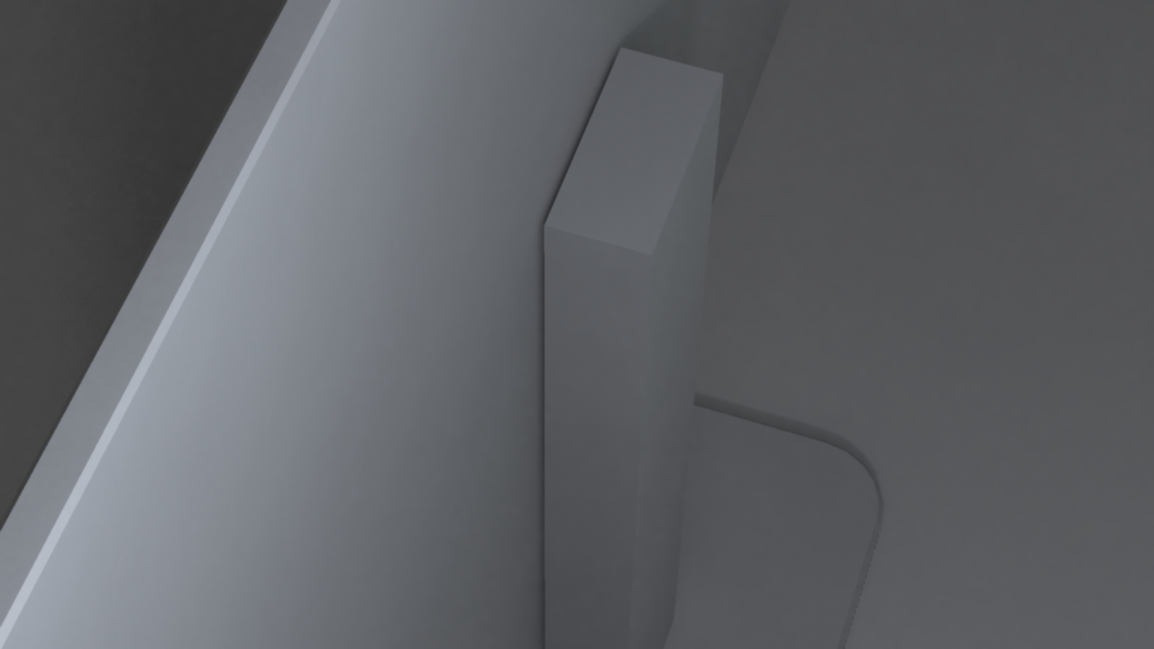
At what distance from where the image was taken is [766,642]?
788mm

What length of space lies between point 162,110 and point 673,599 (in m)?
0.291

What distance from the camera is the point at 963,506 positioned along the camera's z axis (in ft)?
2.719

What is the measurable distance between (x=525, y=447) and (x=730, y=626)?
208 millimetres

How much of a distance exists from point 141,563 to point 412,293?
0.118 metres

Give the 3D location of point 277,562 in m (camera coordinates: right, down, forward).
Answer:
(-0.050, 0.040, 0.413)

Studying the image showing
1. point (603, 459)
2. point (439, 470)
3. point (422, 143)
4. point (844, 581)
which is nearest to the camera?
point (422, 143)

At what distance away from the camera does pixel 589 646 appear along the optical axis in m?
0.703

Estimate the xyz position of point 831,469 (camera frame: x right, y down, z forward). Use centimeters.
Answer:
(8.5, 4.9, 82.5)

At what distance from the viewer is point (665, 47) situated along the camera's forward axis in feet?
2.105

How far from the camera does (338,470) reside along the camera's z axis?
0.436m

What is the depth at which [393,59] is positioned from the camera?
1.305ft

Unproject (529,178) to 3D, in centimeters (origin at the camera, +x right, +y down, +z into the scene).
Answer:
(-1.0, -3.1, 52.4)

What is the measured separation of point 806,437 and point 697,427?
0.121ft

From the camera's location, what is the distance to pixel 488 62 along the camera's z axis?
460 mm

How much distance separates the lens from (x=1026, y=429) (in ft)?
2.777

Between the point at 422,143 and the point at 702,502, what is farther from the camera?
the point at 702,502

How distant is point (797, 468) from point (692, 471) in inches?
1.39

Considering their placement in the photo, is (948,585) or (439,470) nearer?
(439,470)

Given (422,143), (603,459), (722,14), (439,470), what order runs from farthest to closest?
(722,14), (603,459), (439,470), (422,143)

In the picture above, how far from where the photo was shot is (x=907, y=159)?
913mm

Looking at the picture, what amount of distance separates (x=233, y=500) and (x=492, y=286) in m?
0.147
